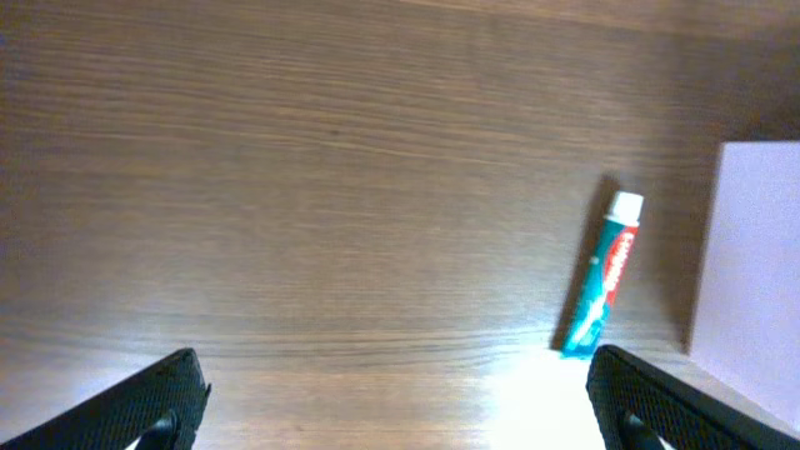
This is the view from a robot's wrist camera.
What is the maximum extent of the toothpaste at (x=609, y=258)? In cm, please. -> It comes to about 14.0 centimetres.
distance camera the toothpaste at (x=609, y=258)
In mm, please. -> About 312 millimetres.
